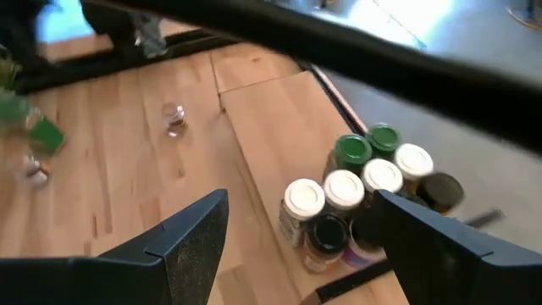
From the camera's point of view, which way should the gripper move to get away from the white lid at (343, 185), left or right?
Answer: Left.
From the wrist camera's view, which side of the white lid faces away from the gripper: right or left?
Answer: Right.
